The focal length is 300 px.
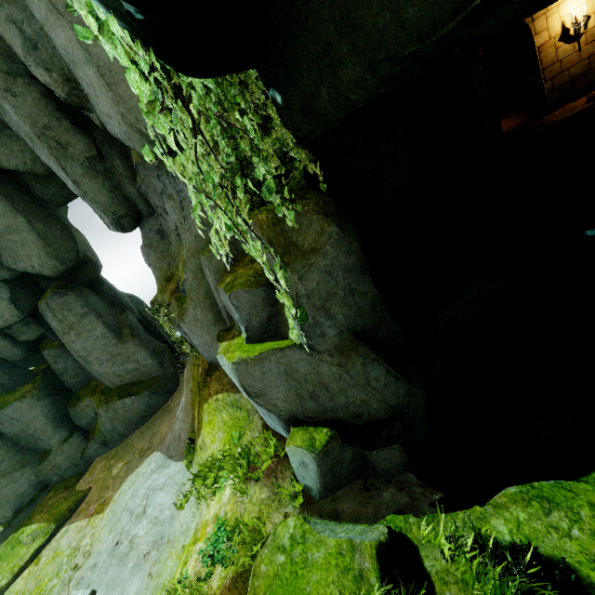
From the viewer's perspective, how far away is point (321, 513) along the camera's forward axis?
16.5ft

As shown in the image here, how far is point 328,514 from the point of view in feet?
16.3

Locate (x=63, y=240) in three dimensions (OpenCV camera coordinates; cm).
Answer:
(-963, -235, 1225)

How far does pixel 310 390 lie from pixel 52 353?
47.2ft

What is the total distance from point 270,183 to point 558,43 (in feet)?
41.2

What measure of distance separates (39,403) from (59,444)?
2.02 metres

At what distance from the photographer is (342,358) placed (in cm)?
518

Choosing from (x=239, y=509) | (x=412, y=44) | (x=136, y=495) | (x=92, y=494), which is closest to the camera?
(x=412, y=44)

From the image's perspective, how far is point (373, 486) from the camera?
17.3 feet

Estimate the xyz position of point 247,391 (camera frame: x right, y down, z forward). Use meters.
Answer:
(-0.93, 1.76, 5.54)

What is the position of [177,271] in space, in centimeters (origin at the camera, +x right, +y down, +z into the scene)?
(-389, -83, 960)

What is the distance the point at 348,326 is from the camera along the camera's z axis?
518cm

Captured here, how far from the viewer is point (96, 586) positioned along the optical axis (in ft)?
24.4

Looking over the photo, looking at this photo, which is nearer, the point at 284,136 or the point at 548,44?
the point at 284,136

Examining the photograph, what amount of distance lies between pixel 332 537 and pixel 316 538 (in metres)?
0.24

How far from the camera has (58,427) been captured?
13109mm

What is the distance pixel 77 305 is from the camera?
13016 millimetres

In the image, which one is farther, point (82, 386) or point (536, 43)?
point (82, 386)

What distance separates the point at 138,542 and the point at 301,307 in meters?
8.87

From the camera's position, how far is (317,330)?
16.7 ft

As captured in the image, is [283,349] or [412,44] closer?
[412,44]

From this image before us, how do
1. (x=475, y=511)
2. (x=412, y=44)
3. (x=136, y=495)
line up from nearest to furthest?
(x=412, y=44)
(x=475, y=511)
(x=136, y=495)

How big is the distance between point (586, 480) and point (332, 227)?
512cm
